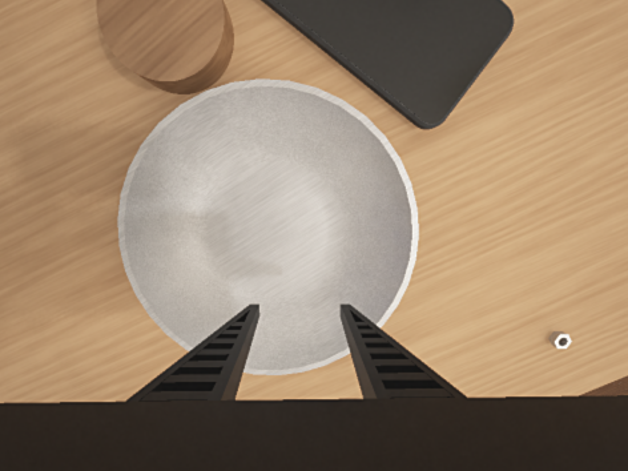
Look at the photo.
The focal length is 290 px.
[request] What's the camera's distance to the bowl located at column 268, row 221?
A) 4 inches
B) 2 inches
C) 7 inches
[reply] C
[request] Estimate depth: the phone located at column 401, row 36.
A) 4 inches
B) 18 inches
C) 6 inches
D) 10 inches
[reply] C
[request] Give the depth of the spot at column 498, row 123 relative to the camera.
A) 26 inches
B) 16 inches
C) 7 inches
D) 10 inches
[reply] C
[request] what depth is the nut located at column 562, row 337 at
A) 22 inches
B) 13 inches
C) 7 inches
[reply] C
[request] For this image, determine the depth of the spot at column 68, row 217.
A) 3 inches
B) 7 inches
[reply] B
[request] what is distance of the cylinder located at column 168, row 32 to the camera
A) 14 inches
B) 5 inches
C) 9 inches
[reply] B
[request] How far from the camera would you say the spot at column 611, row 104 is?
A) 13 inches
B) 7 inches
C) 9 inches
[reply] B
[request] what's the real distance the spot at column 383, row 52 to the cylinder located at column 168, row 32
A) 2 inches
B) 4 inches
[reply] B
